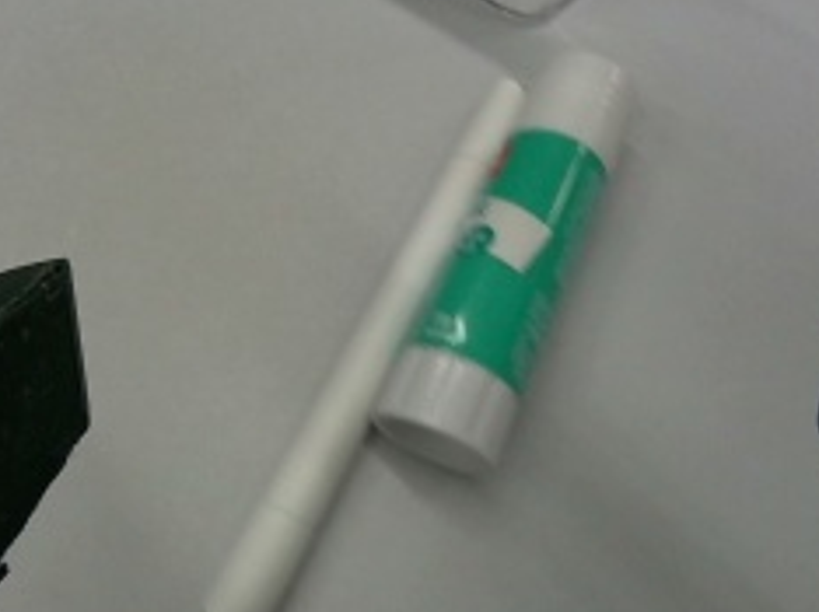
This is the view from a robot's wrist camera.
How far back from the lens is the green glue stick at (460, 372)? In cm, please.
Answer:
14.2
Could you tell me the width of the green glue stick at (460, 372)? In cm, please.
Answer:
2.3
